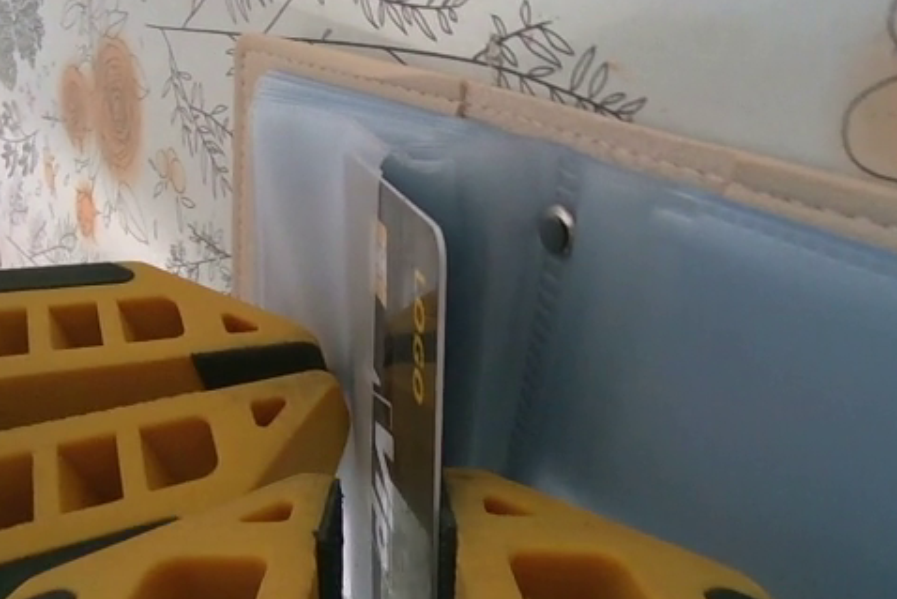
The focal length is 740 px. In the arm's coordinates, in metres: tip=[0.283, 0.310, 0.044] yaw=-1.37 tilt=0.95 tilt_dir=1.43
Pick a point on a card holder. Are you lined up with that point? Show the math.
Card holder: at (721, 372)
Going straight down, the gripper lands at: (415, 497)
Error right in the picture ≈ 0.027 m
Error up in the picture ≈ 0.019 m
Picture right, in the arm's axes = (cos(yaw), sin(yaw)) = (cos(-1.37), sin(-1.37)) = (0.199, -0.980)
Picture up, in the arm's axes = (-sin(yaw), cos(yaw)) = (0.980, 0.199)
Move = error right * picture right + error up * picture up = 0.027 * (0.199, -0.980) + 0.019 * (0.980, 0.199) = (0.024, -0.023) m
New position = tip + move = (0.283, 0.310) + (0.024, -0.023) = (0.307, 0.287) m
Distance to move = sqrt(0.024^2 + (-0.023)^2) = 0.033 m
Lined up (within 0.02 m)? 0.033 >= 0.02, so no
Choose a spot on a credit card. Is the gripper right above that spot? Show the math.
Credit card: at (408, 241)
Going straight down, the gripper lands at: (415, 497)
Error right in the picture ≈ -0.001 m
Error up in the picture ≈ 0.033 m
Picture right, in the arm's axes = (cos(yaw), sin(yaw)) = (cos(-1.37), sin(-1.37)) = (0.199, -0.980)
Picture up, in the arm's axes = (-sin(yaw), cos(yaw)) = (0.980, 0.199)
Move = error right * picture right + error up * picture up = -0.001 * (0.199, -0.980) + 0.033 * (0.980, 0.199) = (0.032, 0.008) m
New position = tip + move = (0.283, 0.310) + (0.032, 0.008) = (0.315, 0.318) m
Distance to move = sqrt(0.032^2 + 0.008^2) = 0.033 m
Lined up (within 0.02 m)? 0.033 >= 0.02, so no
